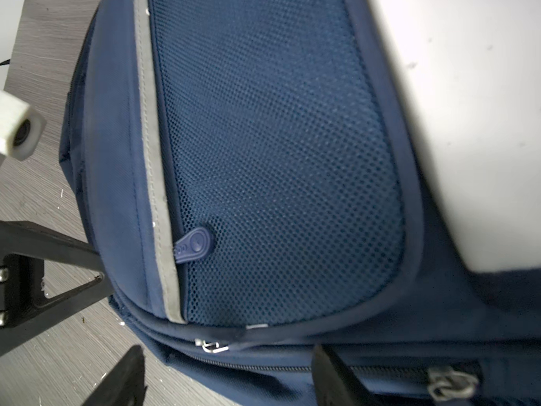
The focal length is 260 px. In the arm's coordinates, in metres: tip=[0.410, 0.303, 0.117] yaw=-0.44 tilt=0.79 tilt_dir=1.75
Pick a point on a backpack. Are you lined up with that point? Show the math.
Backpack: at (277, 231)
Spot straight below the gripper: (251, 348)
Offset right in the image ≈ 0.014 m
Offset up in the image ≈ 0.042 m
Image right, in the arm's axes = (cos(yaw), sin(yaw)) = (cos(-0.44), sin(-0.44)) = (0.905, -0.426)
Image up, in the arm's axes = (-sin(yaw), cos(yaw)) = (0.426, 0.905)
Move = offset right × image right + offset up × image up = 0.014 × (0.905, -0.426) + 0.042 × (0.426, 0.905) = (0.031, 0.032) m
Target = tip + move = (0.410, 0.303) + (0.031, 0.032) = (0.441, 0.335) m
Length of the move = √(0.031² + 0.032²) = 0.045 m
Lined up (within 0.02 m)? 0.045 ≥ 0.02, so no
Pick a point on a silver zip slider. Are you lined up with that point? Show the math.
Silver zip slider: at (212, 348)
Spot straight below the gripper: (251, 348)
Offset right in the image ≈ -0.021 m
Offset up in the image ≈ -0.004 m
Image right, in the arm's axes = (cos(yaw), sin(yaw)) = (cos(-0.44), sin(-0.44)) = (0.905, -0.426)
Image up, in the arm's axes = (-sin(yaw), cos(yaw)) = (0.426, 0.905)
Move = offset right × image right + offset up × image up = -0.021 × (0.905, -0.426) + (-0.004) × (0.426, 0.905) = (-0.021, 0.005) m
Target = tip + move = (0.410, 0.303) + (-0.021, 0.005) = (0.389, 0.308) m
Length of the move = √((-0.021)² + 0.005²) = 0.022 m
Lined up (within 0.02 m)? 0.022 ≥ 0.02, so no
